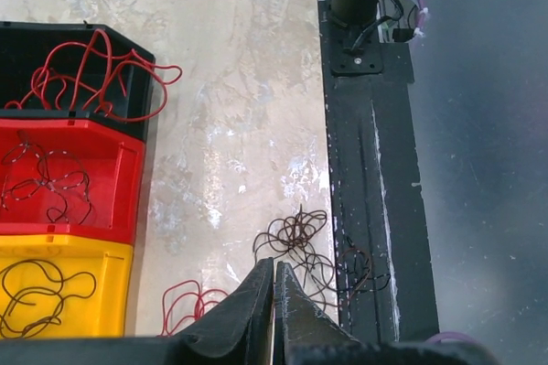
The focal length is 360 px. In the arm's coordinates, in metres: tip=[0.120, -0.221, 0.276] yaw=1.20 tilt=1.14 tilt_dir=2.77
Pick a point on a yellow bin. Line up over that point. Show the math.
Yellow bin: at (61, 284)
Spot straight below the gripper: (282, 300)
Offset right in the image: about -0.240 m
Offset up in the image: about 0.016 m
Image right, in the arm's axes = (cos(yaw), sin(yaw)) = (cos(1.20), sin(1.20)) = (0.362, 0.932)
Image up, in the arm's axes = (-sin(yaw), cos(yaw)) = (-0.932, 0.362)
Move = offset right * image right + offset up * image up = -0.240 * (0.362, 0.932) + 0.016 * (-0.932, 0.362) = (-0.102, -0.218) m
Goal = tip + move = (0.120, -0.221) + (-0.102, -0.218) = (0.018, -0.439) m
Length of the move = sqrt((-0.102)^2 + (-0.218)^2) = 0.241 m
Lined up before moving (within 0.02 m)? 0.241 >= 0.02, so no
